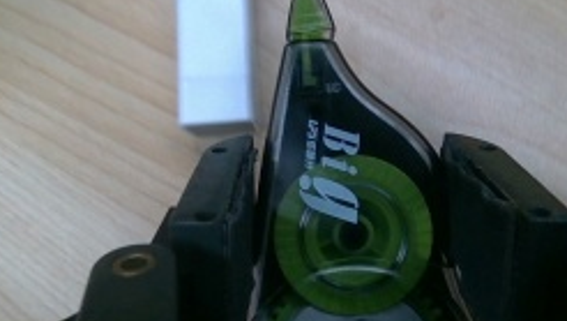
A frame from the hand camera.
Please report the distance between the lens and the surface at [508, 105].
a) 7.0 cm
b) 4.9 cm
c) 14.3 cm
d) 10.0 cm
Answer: c)
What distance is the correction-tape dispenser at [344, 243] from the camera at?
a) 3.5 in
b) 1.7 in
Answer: a)
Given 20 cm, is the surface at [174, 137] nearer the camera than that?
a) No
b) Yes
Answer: b)
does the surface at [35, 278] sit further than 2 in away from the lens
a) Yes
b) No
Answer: a)
